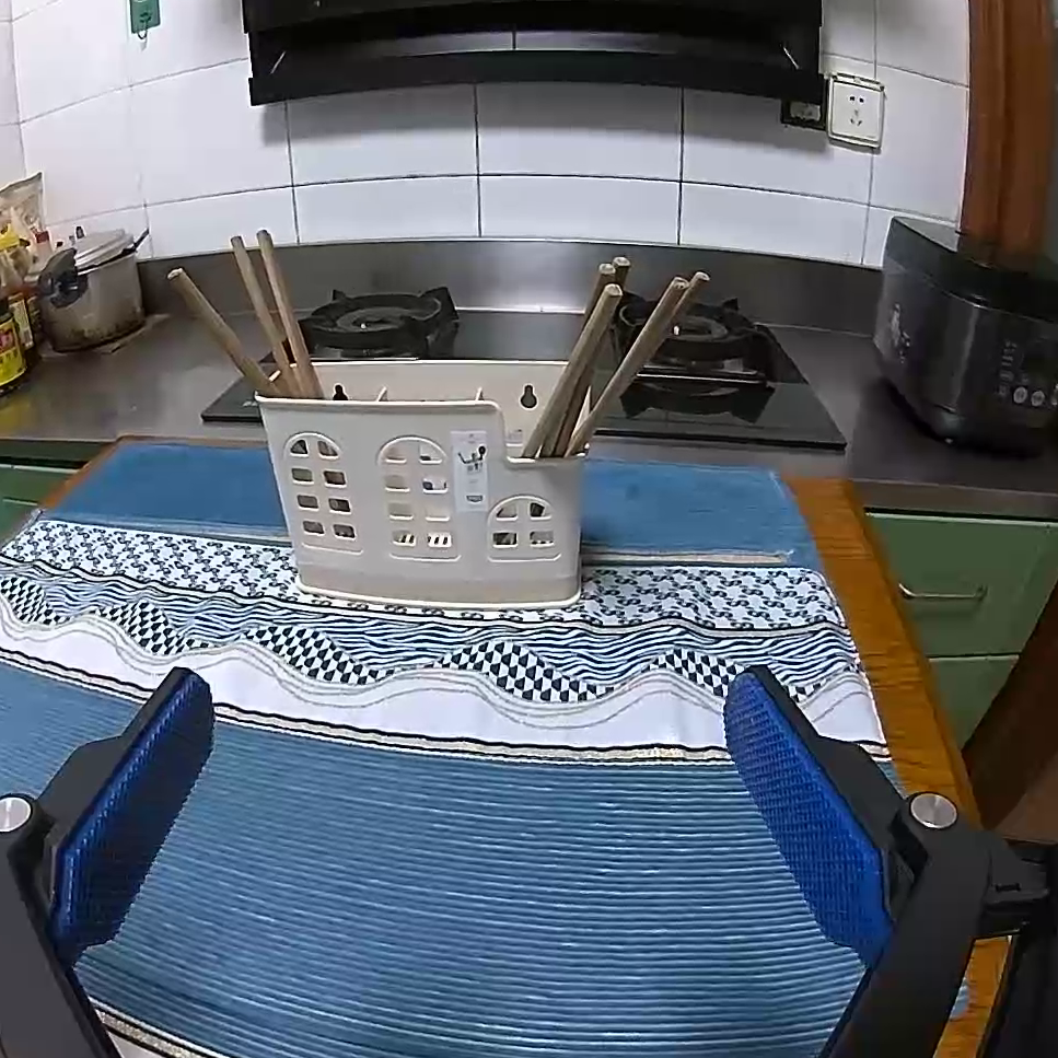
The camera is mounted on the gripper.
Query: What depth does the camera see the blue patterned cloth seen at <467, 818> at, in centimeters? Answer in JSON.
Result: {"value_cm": 29.5}
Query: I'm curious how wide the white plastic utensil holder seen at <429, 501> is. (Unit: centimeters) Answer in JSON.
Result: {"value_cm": 18.5}
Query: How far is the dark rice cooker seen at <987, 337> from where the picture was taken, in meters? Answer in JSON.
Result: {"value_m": 0.555}
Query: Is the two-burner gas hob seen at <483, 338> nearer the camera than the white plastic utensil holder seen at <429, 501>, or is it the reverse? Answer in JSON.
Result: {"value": "white plastic utensil holder"}
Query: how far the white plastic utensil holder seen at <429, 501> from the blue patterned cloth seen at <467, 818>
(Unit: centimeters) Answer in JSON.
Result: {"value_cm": 18.2}
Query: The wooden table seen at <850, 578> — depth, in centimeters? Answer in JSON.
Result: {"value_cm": 43.7}
